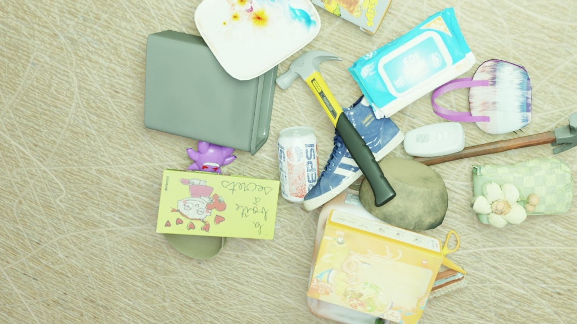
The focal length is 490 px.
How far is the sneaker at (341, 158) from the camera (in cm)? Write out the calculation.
Edges: (303, 204), (397, 126)
True size across the view ≈ 22.8 cm
Apparent size = √((397 − 303)² + (204 − 126)²) = 122 px
Depth = focal length × true size / apparent size = 490 × 22.8 / 122 = 91.6 cm
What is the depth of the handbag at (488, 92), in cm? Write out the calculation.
Edges: (431, 97), (531, 97)
True size across the view ≈ 18.0 cm
Apparent size = 531 − 431 = 100 px
Depth = focal length × true size / apparent size = 490 × 18.0 / 100 = 88.2 cm
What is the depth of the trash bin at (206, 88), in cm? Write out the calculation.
Edges: (145, 75), (272, 107)
True size across the view ≈ 24.6 cm
Apparent size = √((272 − 145)² + (107 − 75)²) = 131 px
Depth = focal length × true size / apparent size = 490 × 24.6 / 131 = 92.0 cm
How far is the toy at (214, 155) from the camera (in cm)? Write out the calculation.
Edges: (186, 151), (236, 157)
True size across the view ≈ 10.1 cm
Apparent size = √((236 − 186)² + (157 − 151)²) = 50 px
Depth = focal length × true size / apparent size = 490 × 10.1 / 50 = 99.0 cm
